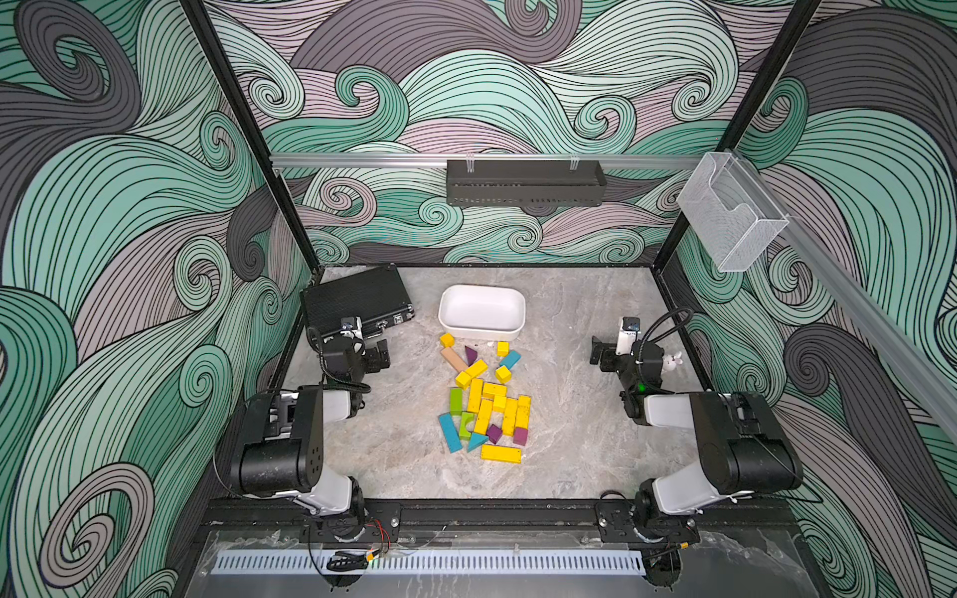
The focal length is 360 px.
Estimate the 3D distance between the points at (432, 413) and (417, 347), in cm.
20.4
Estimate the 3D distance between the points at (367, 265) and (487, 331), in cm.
52.1
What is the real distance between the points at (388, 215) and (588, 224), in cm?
63.9
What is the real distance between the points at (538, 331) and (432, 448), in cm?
44.3
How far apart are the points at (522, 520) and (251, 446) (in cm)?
56.8
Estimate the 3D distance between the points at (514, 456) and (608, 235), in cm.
75.6
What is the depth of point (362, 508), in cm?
68.9
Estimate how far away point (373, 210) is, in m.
1.122
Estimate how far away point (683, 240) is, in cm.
115.1
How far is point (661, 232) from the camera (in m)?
1.184
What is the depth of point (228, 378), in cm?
84.5
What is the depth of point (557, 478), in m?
0.805
